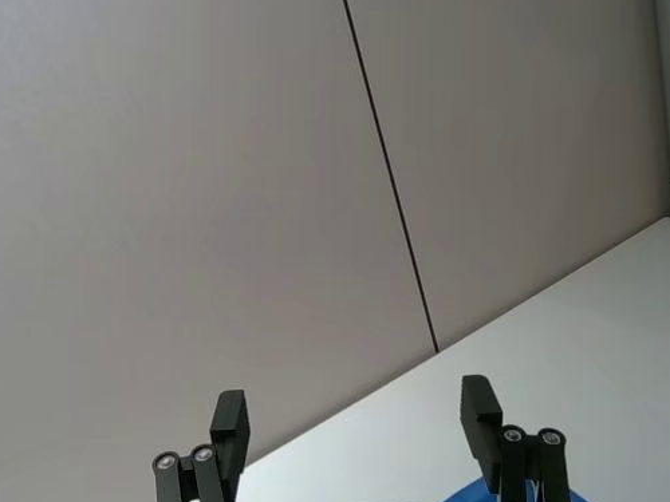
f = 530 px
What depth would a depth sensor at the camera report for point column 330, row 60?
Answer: 491mm
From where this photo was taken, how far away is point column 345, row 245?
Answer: 539mm
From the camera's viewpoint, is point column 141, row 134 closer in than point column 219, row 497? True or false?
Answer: false
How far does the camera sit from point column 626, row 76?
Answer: 672mm
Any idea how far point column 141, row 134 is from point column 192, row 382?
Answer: 230mm
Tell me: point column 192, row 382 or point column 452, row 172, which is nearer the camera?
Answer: point column 192, row 382
